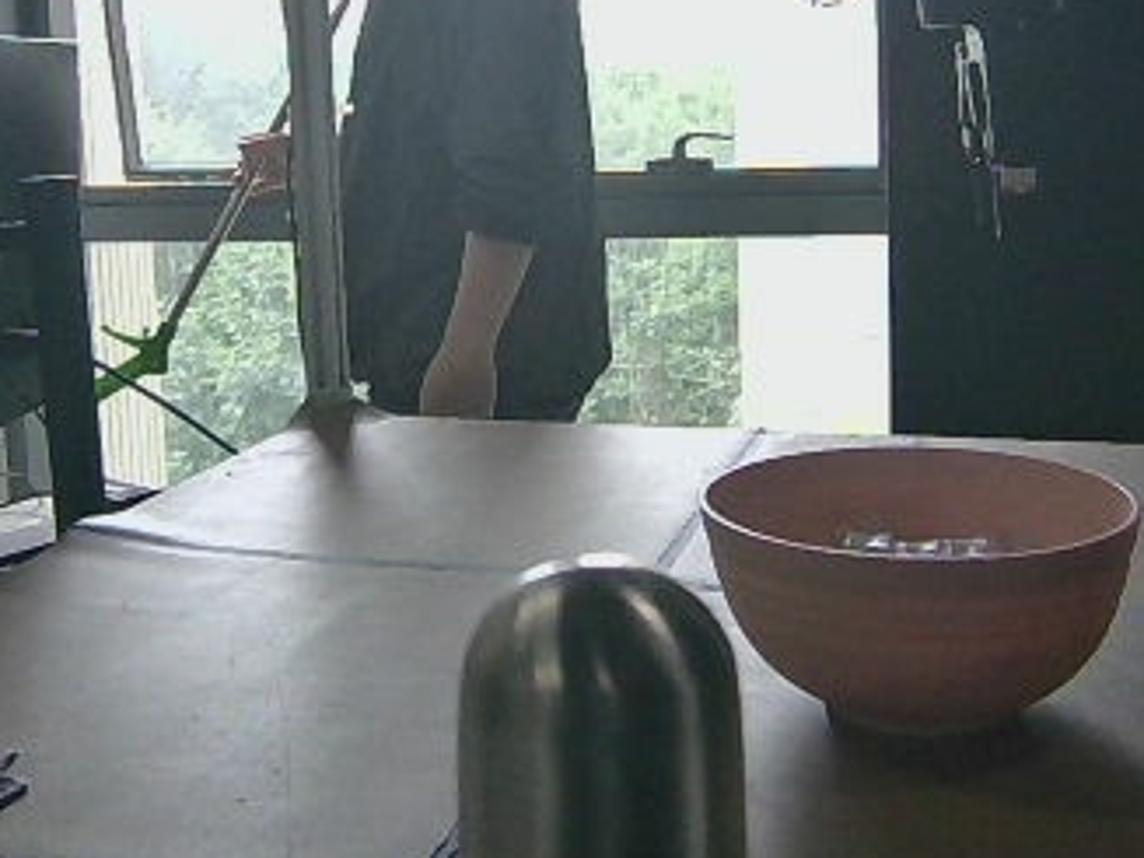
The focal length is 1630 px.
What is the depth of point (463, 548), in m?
1.044
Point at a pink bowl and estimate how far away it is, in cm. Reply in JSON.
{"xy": [925, 583], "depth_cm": 66.6}
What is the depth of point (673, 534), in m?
1.053
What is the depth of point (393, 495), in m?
1.182
